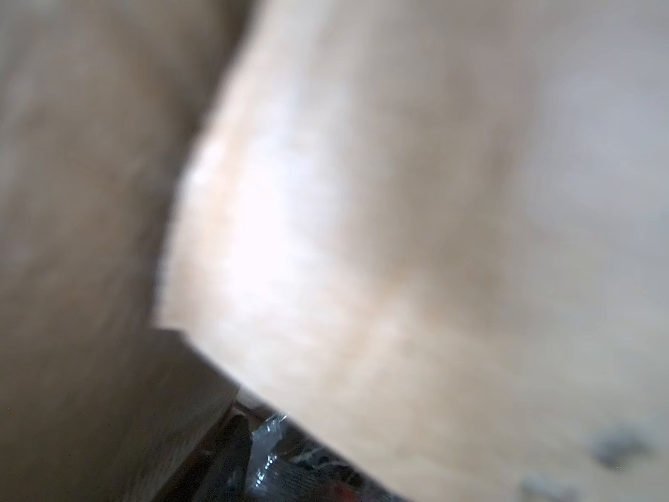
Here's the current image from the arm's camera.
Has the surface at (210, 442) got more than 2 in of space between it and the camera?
yes
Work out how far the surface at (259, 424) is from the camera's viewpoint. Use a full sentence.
The surface at (259, 424) lies at roughly 4.2 in from the camera.
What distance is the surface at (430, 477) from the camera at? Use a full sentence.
Along the camera's viewing axis, the surface at (430, 477) is 2.0 in out.
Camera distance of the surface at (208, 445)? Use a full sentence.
The surface at (208, 445) has a depth from the camera of 2.8 in.
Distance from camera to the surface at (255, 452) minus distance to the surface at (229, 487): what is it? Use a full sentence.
Relative to the surface at (229, 487), the surface at (255, 452) is further back by 1.6 in.
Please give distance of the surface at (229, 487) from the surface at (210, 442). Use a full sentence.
Between the surface at (229, 487) and the surface at (210, 442), the distance is 0.5 in.
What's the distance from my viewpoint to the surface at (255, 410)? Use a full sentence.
The surface at (255, 410) lies at roughly 4.1 in from the camera.
